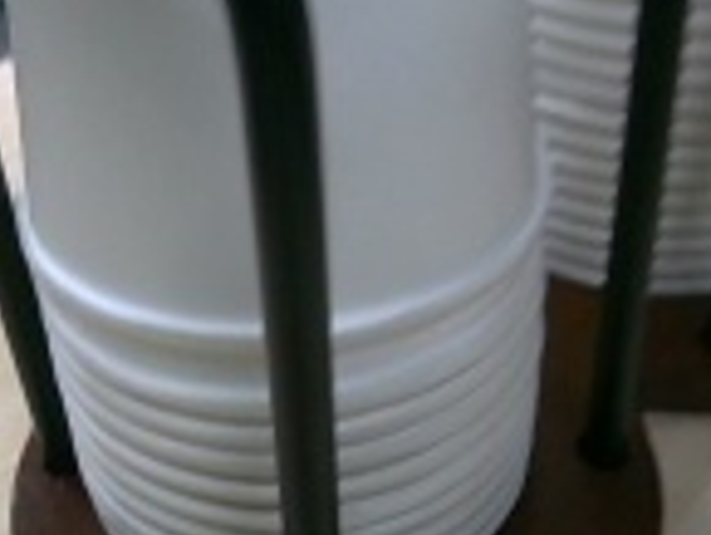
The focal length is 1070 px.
Of point x=551, y=282 and point x=497, y=169, which lies nearer to the camera? -> point x=497, y=169
Say the depth of point x=139, y=120. In inches, please. Leave out the unit. -> 4.4
If you measured straight from point x=497, y=169 to point x=620, y=80 with a ruler, what would you get? In inches, please. Leave out the unit. -> 2.5
